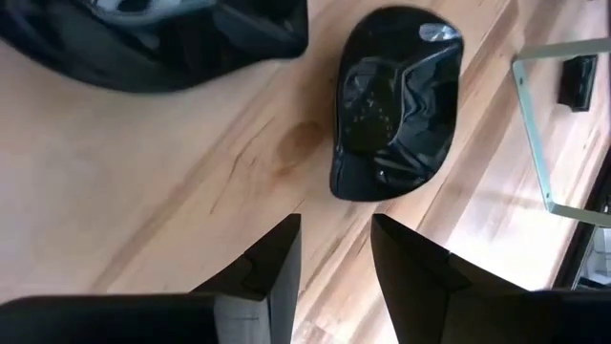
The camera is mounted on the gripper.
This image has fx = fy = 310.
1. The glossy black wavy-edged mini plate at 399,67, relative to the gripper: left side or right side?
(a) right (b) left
a
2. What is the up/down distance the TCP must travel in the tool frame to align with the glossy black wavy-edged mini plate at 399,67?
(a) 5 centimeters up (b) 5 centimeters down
a
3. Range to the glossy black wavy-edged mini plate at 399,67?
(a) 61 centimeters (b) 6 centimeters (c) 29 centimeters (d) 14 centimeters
d
